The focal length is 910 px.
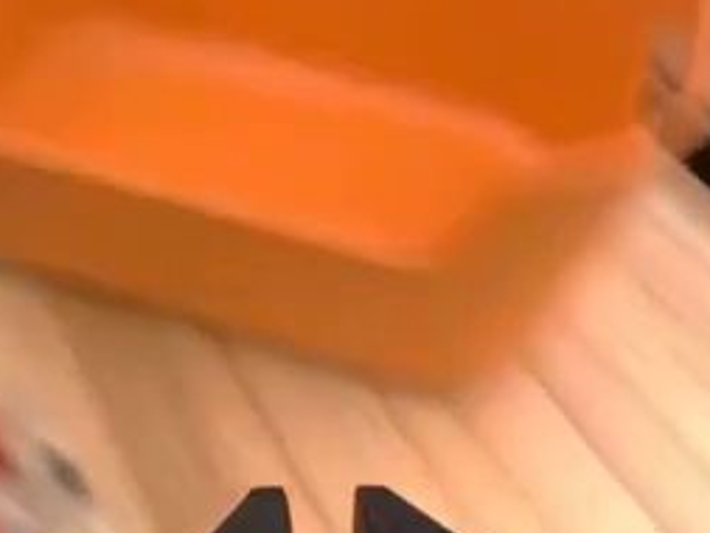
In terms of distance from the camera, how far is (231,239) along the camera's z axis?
27.2 cm

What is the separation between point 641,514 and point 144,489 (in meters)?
0.155

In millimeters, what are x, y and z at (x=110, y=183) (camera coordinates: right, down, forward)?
(-74, -25, 269)

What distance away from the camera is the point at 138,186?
267 mm

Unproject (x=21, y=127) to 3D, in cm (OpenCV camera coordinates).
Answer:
(-13.5, -5.6, 35.9)

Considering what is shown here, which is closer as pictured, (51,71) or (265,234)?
(265,234)

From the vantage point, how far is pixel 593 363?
0.329 meters

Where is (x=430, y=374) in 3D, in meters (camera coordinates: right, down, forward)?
(0.024, 0.036, 0.304)

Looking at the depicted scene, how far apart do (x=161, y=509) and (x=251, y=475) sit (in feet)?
0.100

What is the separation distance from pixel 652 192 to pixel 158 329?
21.5cm

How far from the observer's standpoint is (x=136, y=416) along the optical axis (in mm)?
286

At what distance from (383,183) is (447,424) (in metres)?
0.108

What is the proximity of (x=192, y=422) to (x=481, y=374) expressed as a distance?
0.098 metres

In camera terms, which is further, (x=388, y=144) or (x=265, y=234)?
(x=388, y=144)

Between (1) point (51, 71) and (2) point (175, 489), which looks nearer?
(2) point (175, 489)

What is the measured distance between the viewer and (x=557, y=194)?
245 millimetres

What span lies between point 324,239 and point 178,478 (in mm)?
87

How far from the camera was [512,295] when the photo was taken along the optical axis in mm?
278

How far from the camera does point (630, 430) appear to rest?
31.1 centimetres

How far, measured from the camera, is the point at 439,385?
1.015 feet

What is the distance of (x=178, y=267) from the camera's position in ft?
0.958
